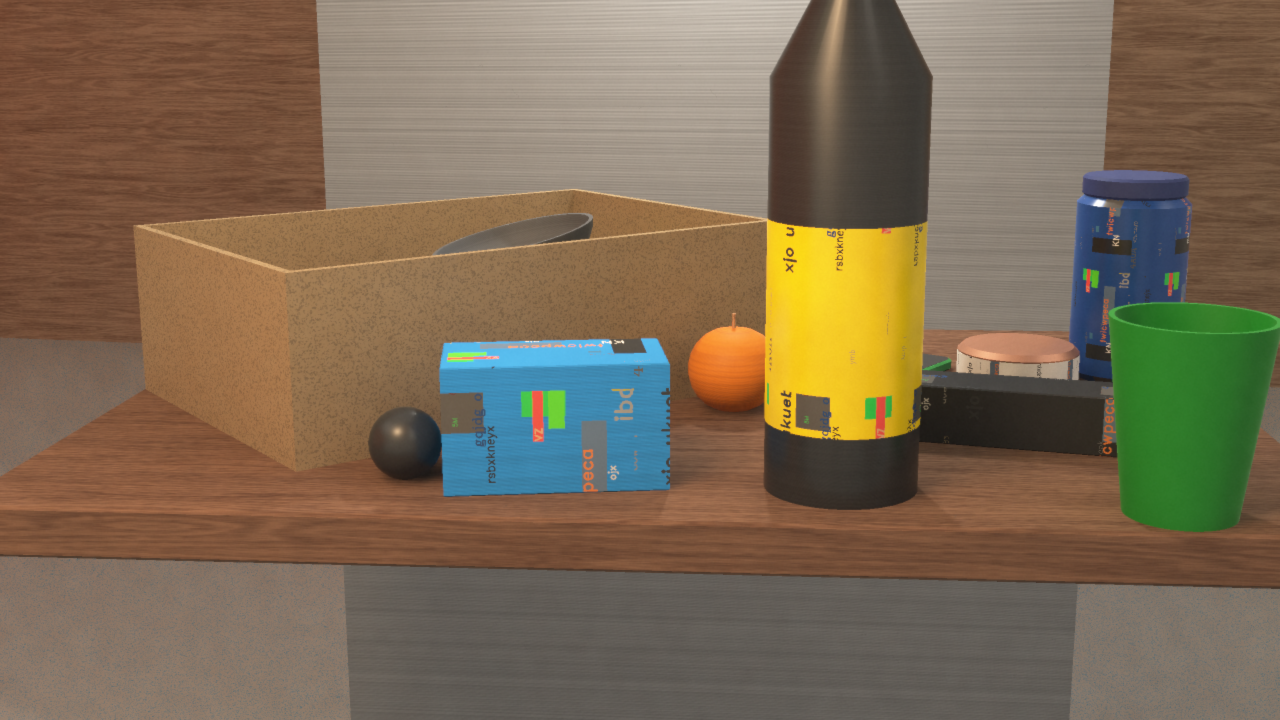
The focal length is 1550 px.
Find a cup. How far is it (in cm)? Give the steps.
Location: (1188, 409)
Edges: (1115, 417), (1262, 417)
Size in pixels = 1262 − 1115 = 147 px
Real size ≈ 7.3 cm
Distance from the camera = focal length × real size / size in pixels = 1550 × 7.3 / 147 = 77.0 cm
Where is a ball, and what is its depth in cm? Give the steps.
Location: (405, 443)
Edges: (372, 426), (437, 459)
Size in pixels = √((437 − 372)² + (459 − 426)²) = 73 px
Real size ≈ 4.2 cm
Distance from the camera = focal length × real size / size in pixels = 1550 × 4.2 / 73 = 89.2 cm
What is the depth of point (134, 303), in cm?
445.5
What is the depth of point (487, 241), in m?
1.176
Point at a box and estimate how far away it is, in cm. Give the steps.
Location: (554, 417)
Edges: (441, 420), (669, 413)
Size in pixels = √((669 − 441)² + (420 − 413)²) = 228 px
Real size ≈ 12.8 cm
Distance from the camera = focal length × real size / size in pixels = 1550 × 12.8 / 228 = 87.0 cm
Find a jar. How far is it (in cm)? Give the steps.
Location: (1125, 254)
Edges: (1073, 273), (1186, 279)
Size in pixels = √((1186 − 1073)² + (279 − 273)²) = 113 px
Real size ≈ 7.8 cm
Distance from the camera = focal length × real size / size in pixels = 1550 × 7.8 / 113 = 107.0 cm
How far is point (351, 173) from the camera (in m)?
1.616
